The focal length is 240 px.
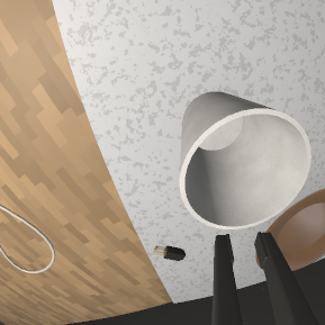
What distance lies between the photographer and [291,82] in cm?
19.7

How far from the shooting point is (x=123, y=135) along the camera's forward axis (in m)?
0.219

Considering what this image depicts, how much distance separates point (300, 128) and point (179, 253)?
0.227 metres

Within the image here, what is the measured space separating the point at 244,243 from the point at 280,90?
0.212 metres

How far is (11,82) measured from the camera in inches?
7.37

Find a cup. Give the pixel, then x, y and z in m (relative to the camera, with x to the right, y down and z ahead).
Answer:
(240, 161), at (0.069, -0.001, 0.202)

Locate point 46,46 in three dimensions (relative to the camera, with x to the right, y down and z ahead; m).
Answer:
(-0.103, -0.100, 0.175)

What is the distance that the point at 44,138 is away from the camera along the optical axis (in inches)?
8.58

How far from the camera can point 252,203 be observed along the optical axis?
16.7cm

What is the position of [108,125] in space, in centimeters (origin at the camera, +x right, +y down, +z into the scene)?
(-5.0, -3.4, 21.3)

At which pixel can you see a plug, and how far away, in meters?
(170,252), 0.287 meters

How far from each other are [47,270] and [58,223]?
124mm

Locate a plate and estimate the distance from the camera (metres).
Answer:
[314,225], 0.298 metres

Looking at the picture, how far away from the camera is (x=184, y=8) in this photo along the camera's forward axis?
16.4 centimetres

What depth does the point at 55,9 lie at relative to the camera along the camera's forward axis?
0.157 meters

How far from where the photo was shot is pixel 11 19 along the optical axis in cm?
15.8
